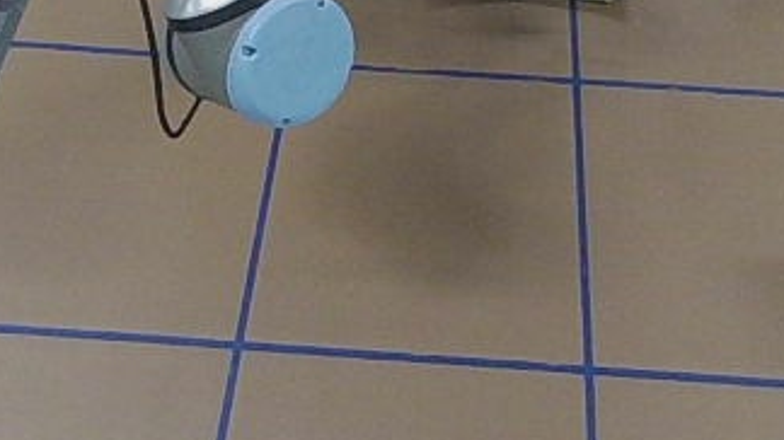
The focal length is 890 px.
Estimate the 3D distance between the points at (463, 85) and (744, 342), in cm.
47.4
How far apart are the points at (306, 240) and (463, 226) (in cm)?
19.4
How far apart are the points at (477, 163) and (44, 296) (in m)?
0.55
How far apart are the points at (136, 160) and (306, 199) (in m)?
0.23
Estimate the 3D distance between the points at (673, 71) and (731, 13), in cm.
15.0
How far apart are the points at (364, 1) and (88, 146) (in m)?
0.43
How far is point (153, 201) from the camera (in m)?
1.12
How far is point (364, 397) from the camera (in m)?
0.98
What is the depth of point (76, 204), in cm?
112.1
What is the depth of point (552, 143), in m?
1.18
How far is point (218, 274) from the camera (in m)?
1.07
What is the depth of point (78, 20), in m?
1.29
